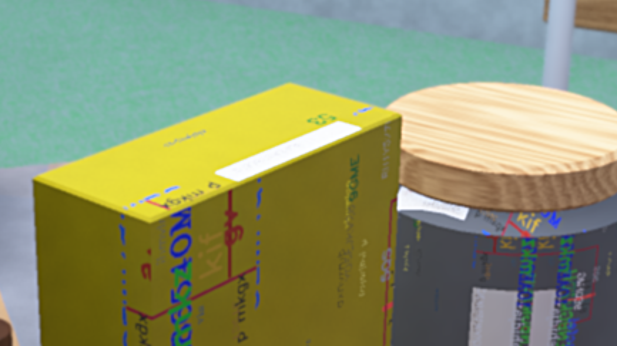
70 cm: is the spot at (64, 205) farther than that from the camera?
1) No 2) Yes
1

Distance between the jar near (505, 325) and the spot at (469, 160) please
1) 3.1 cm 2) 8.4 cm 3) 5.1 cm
3

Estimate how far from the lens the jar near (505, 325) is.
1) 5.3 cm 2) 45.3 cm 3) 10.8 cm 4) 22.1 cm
2

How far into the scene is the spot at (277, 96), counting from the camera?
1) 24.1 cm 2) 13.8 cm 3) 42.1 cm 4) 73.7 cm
3

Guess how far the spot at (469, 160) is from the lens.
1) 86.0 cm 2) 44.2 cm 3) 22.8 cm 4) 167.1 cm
2

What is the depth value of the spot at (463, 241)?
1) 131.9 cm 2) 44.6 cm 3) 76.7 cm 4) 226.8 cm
2

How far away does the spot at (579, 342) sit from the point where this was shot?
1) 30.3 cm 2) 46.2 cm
2

